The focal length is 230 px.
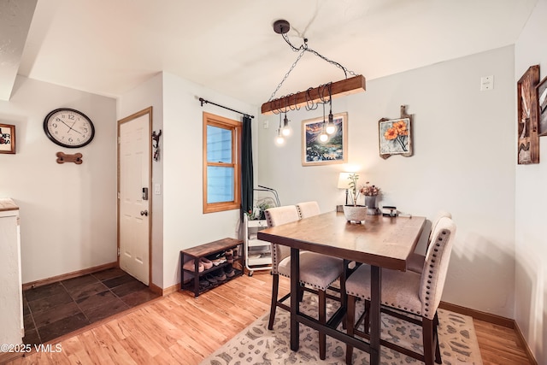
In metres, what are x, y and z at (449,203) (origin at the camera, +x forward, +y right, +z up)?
(2.33, 1.82, -0.21)

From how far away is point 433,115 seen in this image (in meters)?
2.39

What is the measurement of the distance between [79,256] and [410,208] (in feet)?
14.3

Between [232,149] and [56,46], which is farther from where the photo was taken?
[232,149]

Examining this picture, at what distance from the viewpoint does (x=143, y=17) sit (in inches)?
67.5

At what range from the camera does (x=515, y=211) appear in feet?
6.64

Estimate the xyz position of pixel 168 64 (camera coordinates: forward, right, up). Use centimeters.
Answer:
(244, -113, 127)

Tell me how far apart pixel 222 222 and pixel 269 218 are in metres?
1.45

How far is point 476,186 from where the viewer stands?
2197mm

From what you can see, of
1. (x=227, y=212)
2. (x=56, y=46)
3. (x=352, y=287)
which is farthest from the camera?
(x=227, y=212)

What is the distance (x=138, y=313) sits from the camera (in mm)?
2270

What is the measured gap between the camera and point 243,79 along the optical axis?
9.14ft

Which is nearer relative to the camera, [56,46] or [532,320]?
[532,320]

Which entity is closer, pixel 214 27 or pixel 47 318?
pixel 214 27

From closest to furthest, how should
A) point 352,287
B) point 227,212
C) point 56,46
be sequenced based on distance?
point 352,287
point 56,46
point 227,212

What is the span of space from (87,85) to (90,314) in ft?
9.11

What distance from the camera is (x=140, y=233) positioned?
9.74 feet

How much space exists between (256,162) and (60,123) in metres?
2.72

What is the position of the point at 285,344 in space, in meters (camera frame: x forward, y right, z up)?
(1.82, 0.09, -1.30)

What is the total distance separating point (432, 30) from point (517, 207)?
1.70 m

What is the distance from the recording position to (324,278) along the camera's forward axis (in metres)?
1.72

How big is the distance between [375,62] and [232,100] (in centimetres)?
200

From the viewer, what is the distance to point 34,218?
9.20 ft
